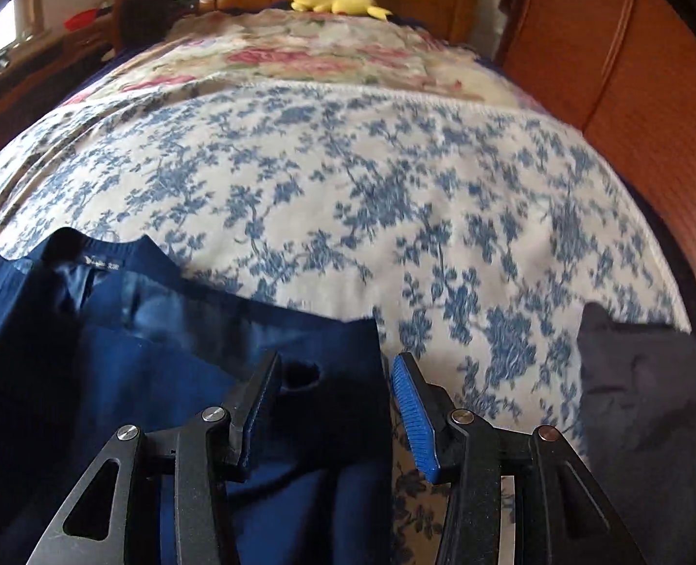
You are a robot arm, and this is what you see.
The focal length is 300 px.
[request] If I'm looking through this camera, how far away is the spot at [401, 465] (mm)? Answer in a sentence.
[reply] Seen from the camera, the spot at [401, 465] lies at a depth of 148 millimeters.
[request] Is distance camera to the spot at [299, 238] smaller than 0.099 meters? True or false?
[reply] False
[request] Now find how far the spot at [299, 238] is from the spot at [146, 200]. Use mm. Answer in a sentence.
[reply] The actual distance between the spot at [146, 200] and the spot at [299, 238] is close to 172 millimeters.
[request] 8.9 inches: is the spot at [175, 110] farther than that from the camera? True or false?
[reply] True
